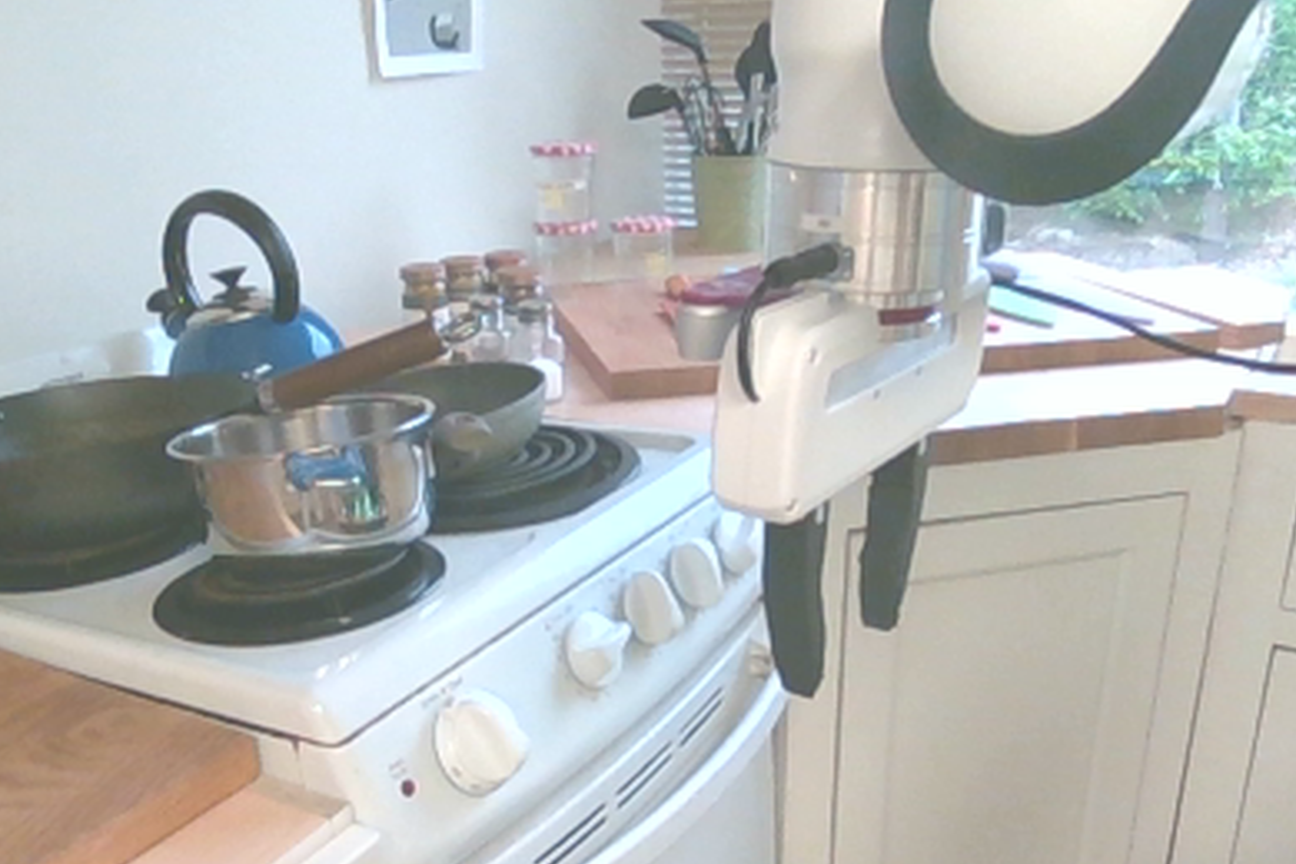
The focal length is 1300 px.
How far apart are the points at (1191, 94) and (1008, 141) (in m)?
0.050
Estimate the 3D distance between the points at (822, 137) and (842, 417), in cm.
10.7
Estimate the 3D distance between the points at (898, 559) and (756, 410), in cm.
17.5
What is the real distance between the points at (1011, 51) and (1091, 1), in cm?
2.3
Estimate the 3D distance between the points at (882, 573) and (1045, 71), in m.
0.303
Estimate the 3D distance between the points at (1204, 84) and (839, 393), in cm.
17.4
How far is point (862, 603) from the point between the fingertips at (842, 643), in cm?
4.1
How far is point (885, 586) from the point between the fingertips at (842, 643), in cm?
4.3
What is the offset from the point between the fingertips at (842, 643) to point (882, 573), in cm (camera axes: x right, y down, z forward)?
2.4, -3.3, 2.1
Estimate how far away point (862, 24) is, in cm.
47.3
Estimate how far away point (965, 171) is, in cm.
41.4
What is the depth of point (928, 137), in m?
0.415
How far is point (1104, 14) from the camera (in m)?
0.359
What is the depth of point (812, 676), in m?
0.572
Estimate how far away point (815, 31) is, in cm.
48.3
